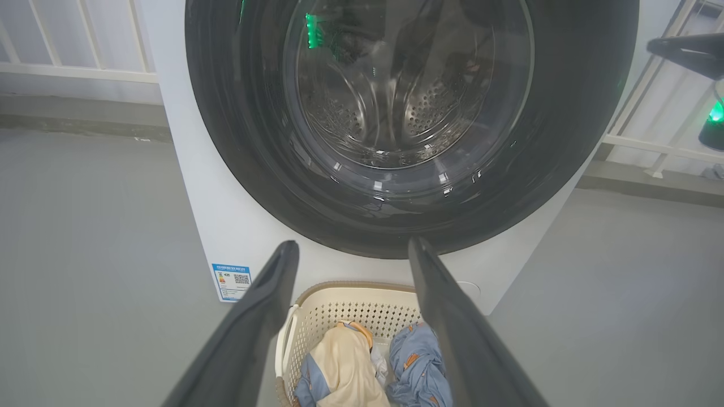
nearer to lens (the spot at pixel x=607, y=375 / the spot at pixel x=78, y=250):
spot at pixel x=607, y=375
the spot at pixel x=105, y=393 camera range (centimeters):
41
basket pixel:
x=350, y=307
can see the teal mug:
no
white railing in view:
yes
